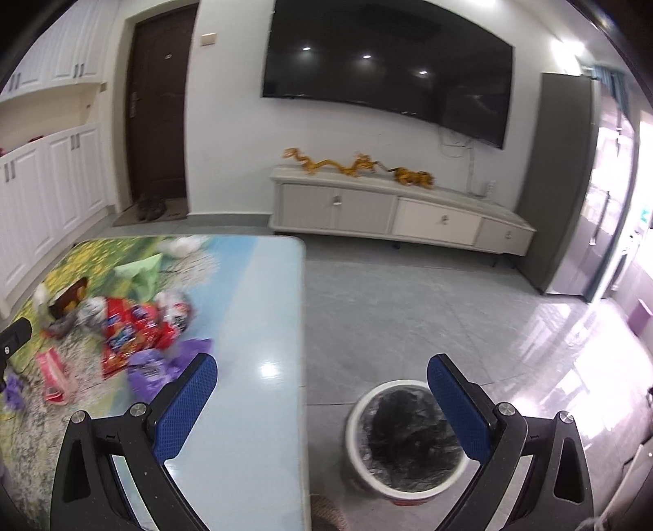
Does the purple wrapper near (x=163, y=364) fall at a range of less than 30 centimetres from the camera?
yes

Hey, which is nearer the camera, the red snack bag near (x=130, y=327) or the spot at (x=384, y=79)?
The red snack bag near (x=130, y=327) is closest.

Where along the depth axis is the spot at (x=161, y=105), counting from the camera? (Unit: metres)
I'd say 1.40 metres.

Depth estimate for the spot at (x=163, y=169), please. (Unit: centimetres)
177 centimetres or so.

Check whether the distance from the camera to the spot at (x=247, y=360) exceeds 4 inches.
yes

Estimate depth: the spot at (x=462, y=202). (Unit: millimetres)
That's 1267 millimetres.

